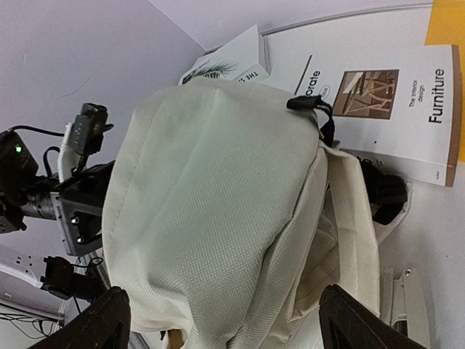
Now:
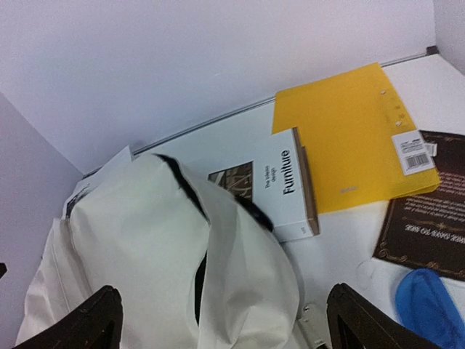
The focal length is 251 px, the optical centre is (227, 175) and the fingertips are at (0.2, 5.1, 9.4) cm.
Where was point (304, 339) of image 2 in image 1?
[390, 304]
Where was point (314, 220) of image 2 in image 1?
[452, 168]
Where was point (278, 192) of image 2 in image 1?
[423, 117]
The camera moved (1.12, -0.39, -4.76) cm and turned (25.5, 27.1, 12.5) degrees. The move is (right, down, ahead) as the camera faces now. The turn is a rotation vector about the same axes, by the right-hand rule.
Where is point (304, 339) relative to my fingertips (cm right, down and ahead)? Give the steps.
In image 1: (390, 304)
Lens distortion: too large to triangulate
Estimated depth ~ 20.5 cm
Right of the camera ~ 7.7 cm
Down from the camera ~ 16.3 cm
Offset = (right, down, depth) - fingertips = (7.7, 16.3, 20.5) - (0.2, 5.1, 9.4) = (7.5, 11.2, 11.1) cm
Is that point where the fingertips would close? no
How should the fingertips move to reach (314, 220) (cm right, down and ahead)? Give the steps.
In image 1: (452, 168)
Lens distortion: too large to triangulate
Estimated depth ~ 26.8 cm
Right of the camera ~ 9.8 cm
Down from the camera ~ 5.1 cm
Offset = (right, down, depth) - fingertips = (9.8, 5.1, 26.8) - (0.2, 5.1, 9.4) = (9.6, 0.0, 17.4) cm
Is that point where the fingertips would close? no
